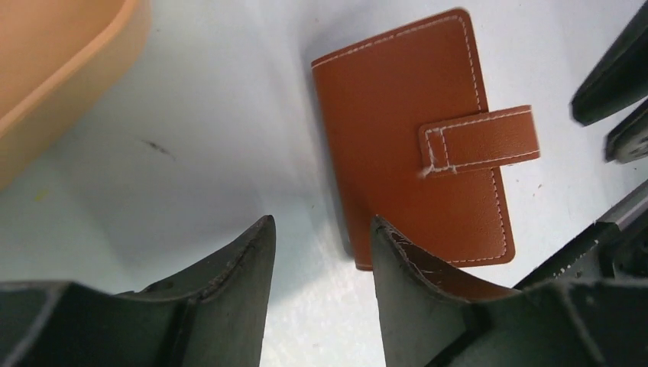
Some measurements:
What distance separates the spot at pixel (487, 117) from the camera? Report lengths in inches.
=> 4.9in
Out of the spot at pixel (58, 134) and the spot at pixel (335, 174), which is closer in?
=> the spot at pixel (58, 134)
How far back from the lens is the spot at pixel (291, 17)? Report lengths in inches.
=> 6.2in
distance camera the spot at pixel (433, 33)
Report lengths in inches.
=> 5.0in
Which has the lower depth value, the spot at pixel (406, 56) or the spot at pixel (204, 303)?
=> the spot at pixel (204, 303)
